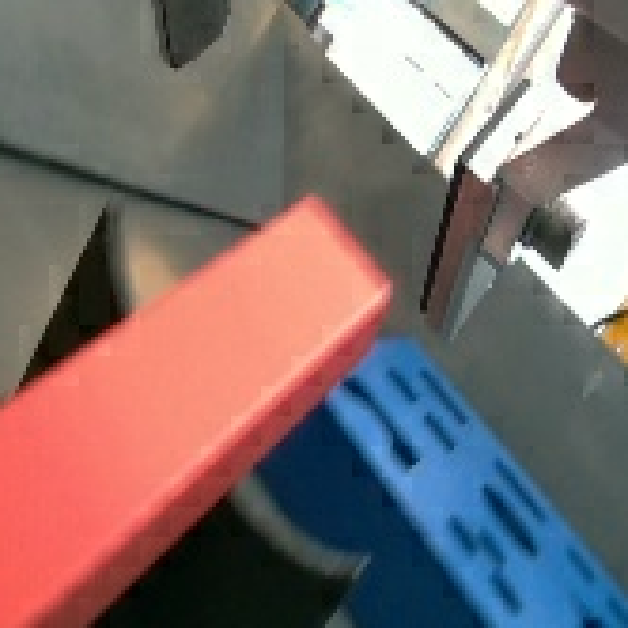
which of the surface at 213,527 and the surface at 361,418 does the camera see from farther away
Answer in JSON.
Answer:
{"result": "surface at 361,418"}
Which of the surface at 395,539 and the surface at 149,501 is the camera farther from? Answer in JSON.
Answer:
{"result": "surface at 395,539"}
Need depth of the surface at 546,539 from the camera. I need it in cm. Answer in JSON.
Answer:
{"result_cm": 39.8}
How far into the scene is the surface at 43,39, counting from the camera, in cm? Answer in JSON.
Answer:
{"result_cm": 35.7}
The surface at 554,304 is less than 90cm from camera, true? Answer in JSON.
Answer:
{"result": true}
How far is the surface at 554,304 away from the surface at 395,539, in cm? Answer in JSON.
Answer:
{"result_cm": 34.8}
